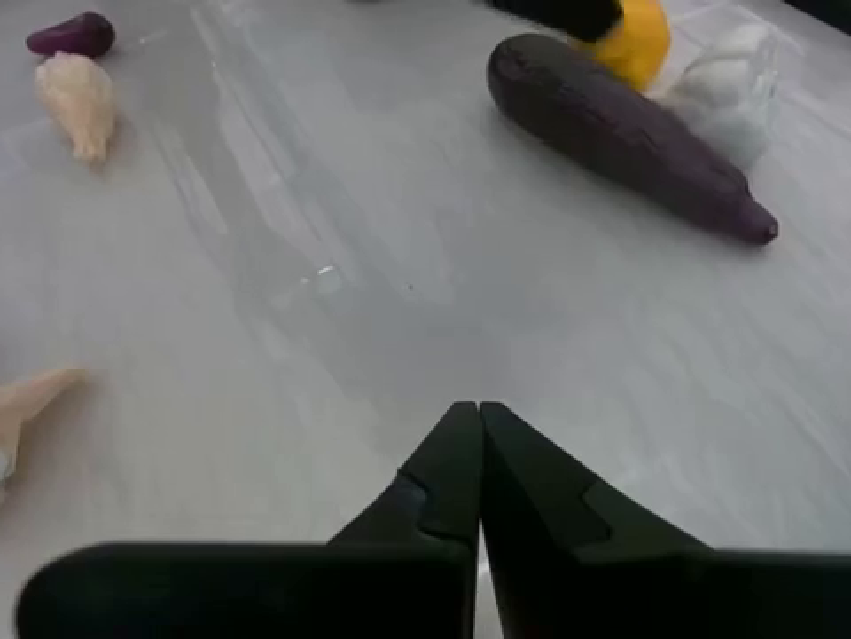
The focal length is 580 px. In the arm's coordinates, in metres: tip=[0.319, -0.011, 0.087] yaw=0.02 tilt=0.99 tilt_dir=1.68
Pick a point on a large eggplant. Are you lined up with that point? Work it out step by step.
Large eggplant: pixel (621, 132)
Going straight down, the gripper lands at: (497, 545)
Gap right in the image ≈ 0.067 m
Gap up in the image ≈ 0.170 m
Image right, in the arm's axes = (cos(yaw), sin(yaw)) = (cos(0.02), sin(0.02)) = (1.000, 0.020)
Image up, in the arm's axes = (-sin(yaw), cos(yaw)) = (-0.020, 1.000)
Move = gap right * image right + gap up * image up = 0.067 * (1.000, 0.020) + 0.170 * (-0.020, 1.000) = (0.064, 0.171) m
Goal = tip + move = (0.319, -0.011) + (0.064, 0.171) = (0.383, 0.160) m
Length of the move = sqrt(0.064^2 + 0.171^2) = 0.183 m
Lined up (within 0.02 m)? 0.183 >= 0.02, so no
